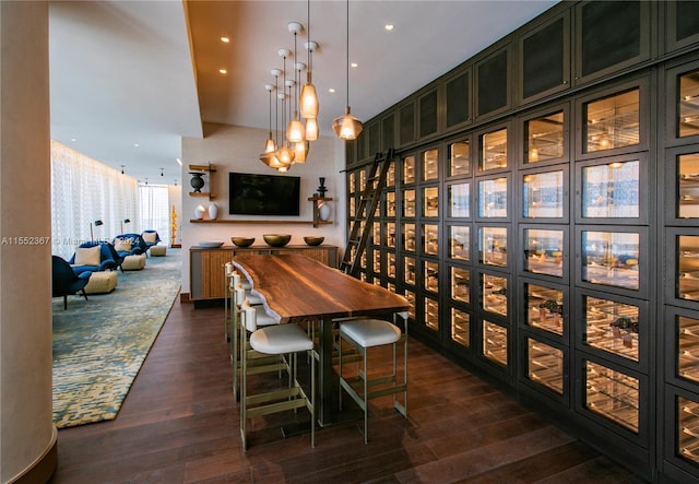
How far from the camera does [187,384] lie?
292cm

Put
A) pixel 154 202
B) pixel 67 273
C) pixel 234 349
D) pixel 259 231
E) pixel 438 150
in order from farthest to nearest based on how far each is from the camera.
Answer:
pixel 154 202, pixel 259 231, pixel 67 273, pixel 438 150, pixel 234 349

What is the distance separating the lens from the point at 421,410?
2537mm

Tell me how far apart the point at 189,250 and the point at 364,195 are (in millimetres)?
2988

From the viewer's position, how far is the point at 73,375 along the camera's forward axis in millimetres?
3018

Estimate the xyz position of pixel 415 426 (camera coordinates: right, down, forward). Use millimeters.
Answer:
(454, 1268, 2330)

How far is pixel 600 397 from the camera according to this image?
2.25 metres

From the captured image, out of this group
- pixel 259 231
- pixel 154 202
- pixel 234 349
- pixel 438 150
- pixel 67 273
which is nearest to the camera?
pixel 234 349

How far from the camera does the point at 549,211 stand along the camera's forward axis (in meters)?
2.54

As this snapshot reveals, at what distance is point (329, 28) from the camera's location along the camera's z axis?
287 centimetres

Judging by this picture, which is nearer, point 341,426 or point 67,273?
point 341,426

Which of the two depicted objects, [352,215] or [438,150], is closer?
[438,150]

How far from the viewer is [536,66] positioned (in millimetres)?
2574

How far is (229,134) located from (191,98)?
192 cm

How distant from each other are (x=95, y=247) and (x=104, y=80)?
4.52 meters

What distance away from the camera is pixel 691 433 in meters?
1.79

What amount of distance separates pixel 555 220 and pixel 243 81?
3.59m

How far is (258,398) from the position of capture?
2201 millimetres

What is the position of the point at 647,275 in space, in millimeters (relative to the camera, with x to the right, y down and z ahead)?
(1671, 190, 1903)

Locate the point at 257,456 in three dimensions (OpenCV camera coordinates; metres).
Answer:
(-0.55, 1.28, 2.02)

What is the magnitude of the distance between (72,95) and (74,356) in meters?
3.01

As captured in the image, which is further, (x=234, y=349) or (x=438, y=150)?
(x=438, y=150)

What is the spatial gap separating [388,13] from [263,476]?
3.26 m
